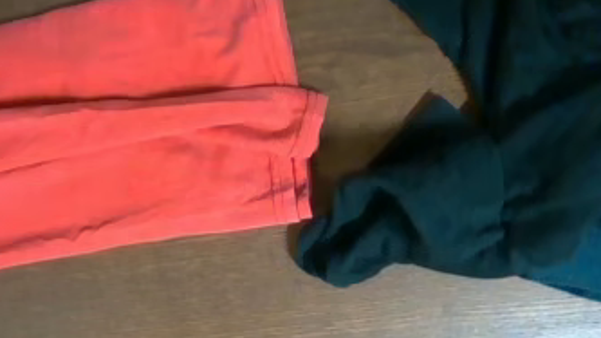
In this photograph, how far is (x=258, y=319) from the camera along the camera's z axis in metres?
0.403

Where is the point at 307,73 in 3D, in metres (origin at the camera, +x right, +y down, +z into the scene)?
(0.004, -0.066, 0.417)

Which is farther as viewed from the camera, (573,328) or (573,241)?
(573,328)

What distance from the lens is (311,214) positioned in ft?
1.298

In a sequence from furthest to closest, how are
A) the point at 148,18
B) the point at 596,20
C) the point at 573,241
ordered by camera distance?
1. the point at 148,18
2. the point at 596,20
3. the point at 573,241

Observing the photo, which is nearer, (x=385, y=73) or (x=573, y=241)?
(x=573, y=241)

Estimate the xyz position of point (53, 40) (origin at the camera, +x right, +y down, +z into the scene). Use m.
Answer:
(-0.175, -0.091, 0.406)

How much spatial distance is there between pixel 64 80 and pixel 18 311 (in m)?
0.170

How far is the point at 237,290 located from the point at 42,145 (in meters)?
0.168

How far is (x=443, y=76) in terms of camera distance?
418 millimetres

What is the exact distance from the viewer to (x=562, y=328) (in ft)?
1.328

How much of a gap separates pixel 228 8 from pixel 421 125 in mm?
154

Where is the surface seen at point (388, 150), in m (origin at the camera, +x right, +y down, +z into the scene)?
(0.059, -0.012, 0.410)

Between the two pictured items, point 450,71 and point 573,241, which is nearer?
point 573,241

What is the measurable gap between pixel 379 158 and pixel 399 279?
84mm

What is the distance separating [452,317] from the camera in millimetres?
405

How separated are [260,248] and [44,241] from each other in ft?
0.504

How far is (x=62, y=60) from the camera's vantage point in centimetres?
40.3

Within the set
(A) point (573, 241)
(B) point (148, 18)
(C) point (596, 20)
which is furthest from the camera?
(B) point (148, 18)

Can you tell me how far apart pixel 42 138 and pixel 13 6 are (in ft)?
0.354

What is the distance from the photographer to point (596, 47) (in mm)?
379

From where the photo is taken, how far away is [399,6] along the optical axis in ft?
1.374

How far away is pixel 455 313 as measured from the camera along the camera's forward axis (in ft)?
1.328
